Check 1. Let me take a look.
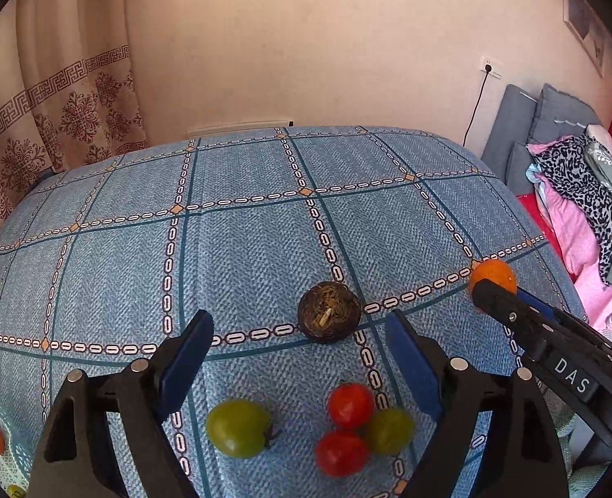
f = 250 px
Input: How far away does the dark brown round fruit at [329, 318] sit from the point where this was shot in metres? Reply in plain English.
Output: 0.146 metres.
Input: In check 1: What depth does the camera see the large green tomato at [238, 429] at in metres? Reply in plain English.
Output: About 0.094 metres.
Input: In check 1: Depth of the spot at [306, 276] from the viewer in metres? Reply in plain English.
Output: Looks like 0.181 metres.
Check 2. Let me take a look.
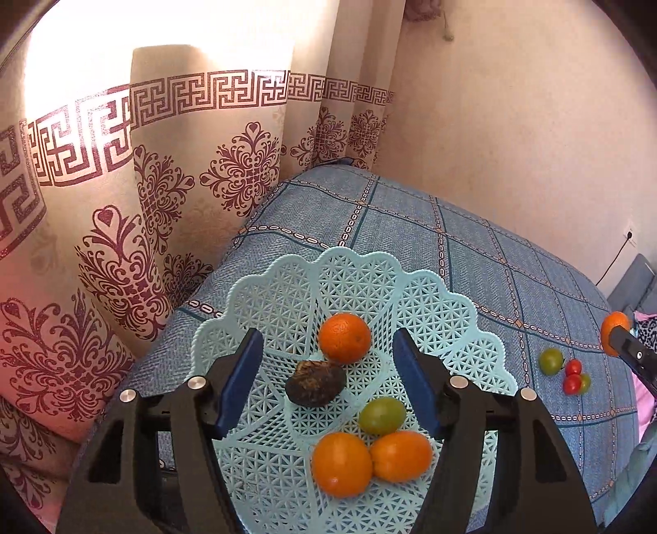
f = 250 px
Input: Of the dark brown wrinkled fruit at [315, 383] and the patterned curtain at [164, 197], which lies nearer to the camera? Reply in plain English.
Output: The closer one is the dark brown wrinkled fruit.
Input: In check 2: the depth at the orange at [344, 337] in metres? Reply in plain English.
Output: Depth: 0.168 metres.
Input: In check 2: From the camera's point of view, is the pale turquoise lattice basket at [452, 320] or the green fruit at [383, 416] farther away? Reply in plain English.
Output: Farther: the pale turquoise lattice basket
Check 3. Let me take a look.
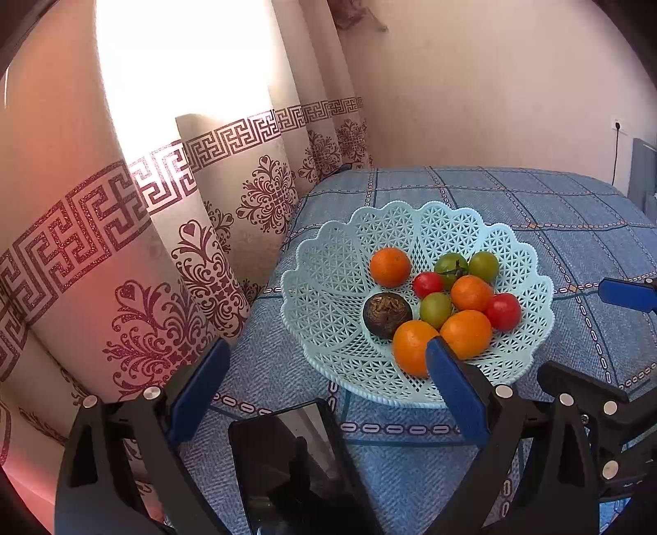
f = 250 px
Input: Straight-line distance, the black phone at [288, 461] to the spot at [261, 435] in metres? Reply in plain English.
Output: Best guess: 0.028 metres.
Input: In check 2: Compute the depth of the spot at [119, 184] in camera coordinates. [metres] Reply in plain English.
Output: Roughly 0.106 metres from the viewpoint.
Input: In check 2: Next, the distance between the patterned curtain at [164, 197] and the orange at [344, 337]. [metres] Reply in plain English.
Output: roughly 0.268 metres
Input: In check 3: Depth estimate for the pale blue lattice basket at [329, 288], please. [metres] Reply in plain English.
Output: The depth is 0.229 metres.
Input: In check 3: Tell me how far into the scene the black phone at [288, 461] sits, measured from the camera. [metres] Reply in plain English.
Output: The camera is 0.126 metres from the black phone at [288, 461].
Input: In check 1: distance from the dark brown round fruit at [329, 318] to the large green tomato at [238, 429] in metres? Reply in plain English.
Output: It comes to 0.081 metres.
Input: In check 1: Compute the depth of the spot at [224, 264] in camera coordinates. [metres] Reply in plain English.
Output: It's 0.180 metres away.
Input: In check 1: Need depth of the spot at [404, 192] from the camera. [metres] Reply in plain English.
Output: The camera is 0.250 metres from the spot at [404, 192].
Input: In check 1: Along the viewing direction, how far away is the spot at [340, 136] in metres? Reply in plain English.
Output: Looks like 0.329 metres.
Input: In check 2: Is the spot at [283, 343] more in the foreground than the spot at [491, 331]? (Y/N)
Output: Y
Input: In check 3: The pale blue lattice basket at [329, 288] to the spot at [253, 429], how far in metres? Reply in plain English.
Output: Straight line: 0.136 metres.
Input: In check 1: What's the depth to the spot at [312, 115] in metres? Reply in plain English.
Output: The depth is 0.875 metres.
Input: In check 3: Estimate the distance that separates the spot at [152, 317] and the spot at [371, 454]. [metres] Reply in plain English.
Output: approx 0.171 metres
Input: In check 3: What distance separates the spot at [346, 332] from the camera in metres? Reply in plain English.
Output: Close to 0.201 metres.
